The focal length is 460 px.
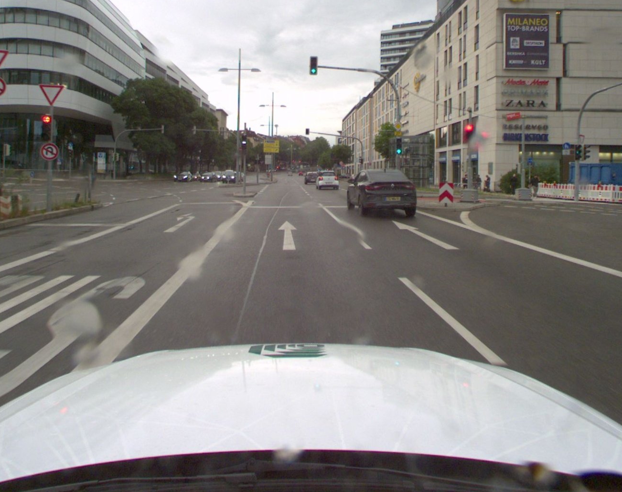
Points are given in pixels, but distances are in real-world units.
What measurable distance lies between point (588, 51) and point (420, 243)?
4505 centimetres

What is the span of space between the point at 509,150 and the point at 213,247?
1659 inches

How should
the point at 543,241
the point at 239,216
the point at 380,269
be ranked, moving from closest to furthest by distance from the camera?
the point at 380,269
the point at 543,241
the point at 239,216

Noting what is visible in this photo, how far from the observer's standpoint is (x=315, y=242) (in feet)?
33.5

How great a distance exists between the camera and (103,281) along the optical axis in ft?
21.3

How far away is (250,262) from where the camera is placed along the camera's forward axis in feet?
26.7

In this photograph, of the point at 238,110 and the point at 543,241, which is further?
the point at 238,110

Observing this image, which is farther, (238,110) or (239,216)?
(238,110)

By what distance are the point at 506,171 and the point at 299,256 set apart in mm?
41836

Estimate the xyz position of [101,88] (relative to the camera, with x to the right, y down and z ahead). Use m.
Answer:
(-30.79, -22.44, 63.05)

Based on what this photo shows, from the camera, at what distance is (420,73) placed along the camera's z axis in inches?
2729

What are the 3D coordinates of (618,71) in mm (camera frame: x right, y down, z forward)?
(29087, -16497, 43996)

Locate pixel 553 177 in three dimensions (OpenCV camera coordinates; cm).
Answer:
(1890, -544, 3731)

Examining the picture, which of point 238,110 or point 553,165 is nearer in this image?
point 553,165

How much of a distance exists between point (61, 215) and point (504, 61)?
4215cm

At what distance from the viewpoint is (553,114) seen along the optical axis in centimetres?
4445

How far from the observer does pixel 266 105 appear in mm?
73305

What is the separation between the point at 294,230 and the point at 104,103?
211 feet

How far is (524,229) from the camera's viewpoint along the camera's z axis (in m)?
12.1

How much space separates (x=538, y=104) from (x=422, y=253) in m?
42.8

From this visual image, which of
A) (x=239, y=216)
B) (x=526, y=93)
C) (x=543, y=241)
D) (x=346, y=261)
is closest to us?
(x=346, y=261)

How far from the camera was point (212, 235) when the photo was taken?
10969mm

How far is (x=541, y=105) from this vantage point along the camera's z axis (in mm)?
44304
